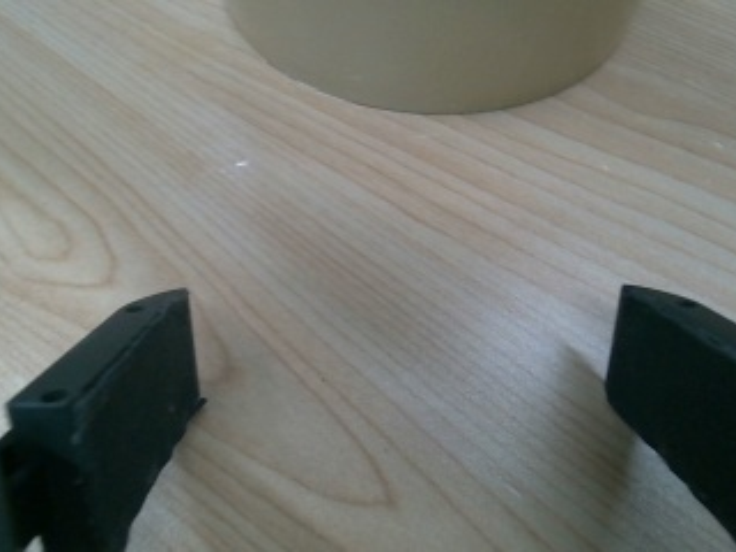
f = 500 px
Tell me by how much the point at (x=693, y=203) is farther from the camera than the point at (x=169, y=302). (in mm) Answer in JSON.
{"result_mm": 46}
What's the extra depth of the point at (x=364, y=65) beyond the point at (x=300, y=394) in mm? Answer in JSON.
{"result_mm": 28}
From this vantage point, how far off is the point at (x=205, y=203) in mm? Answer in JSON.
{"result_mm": 122}
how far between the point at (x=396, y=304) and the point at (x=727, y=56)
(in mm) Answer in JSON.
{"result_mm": 131}
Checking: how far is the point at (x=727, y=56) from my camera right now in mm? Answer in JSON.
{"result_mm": 150}
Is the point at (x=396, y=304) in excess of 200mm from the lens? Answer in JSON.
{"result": false}
